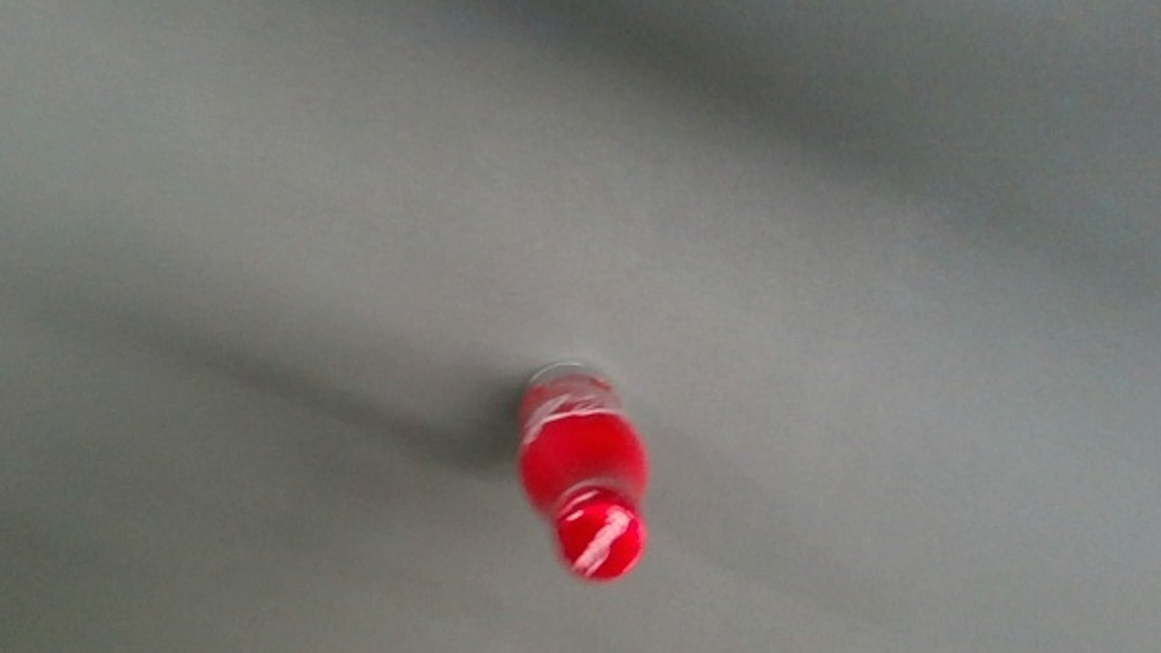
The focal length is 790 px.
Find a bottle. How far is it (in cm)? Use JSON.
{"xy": [580, 451], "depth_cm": 27.5}
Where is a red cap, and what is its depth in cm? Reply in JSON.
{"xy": [598, 525], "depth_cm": 23.5}
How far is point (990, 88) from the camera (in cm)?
37.9
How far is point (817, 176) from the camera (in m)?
0.388
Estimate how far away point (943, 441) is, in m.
0.421
